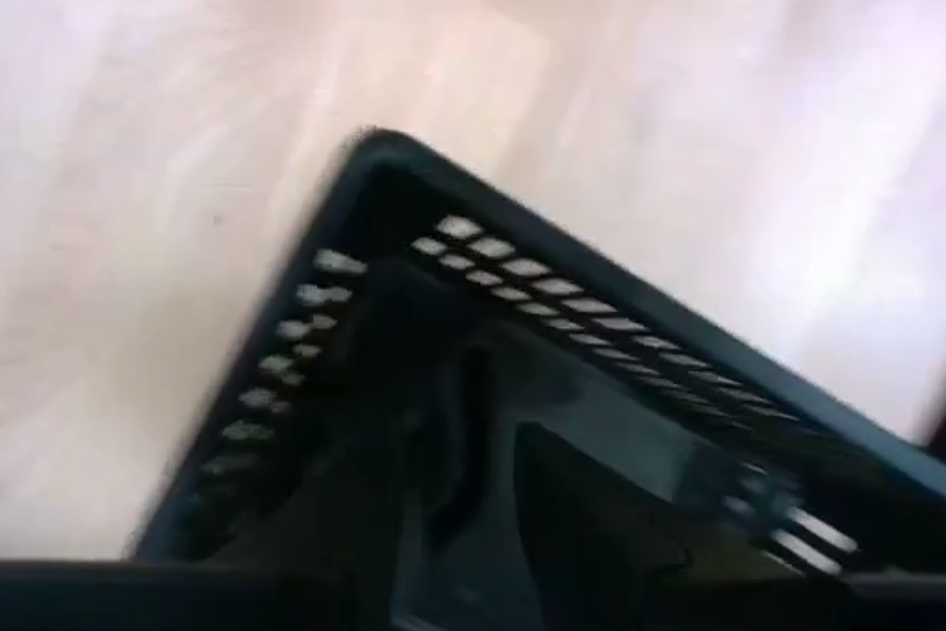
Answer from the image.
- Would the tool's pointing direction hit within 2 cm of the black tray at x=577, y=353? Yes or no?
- no
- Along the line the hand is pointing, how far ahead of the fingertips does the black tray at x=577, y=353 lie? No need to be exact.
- Estimated 4 cm.
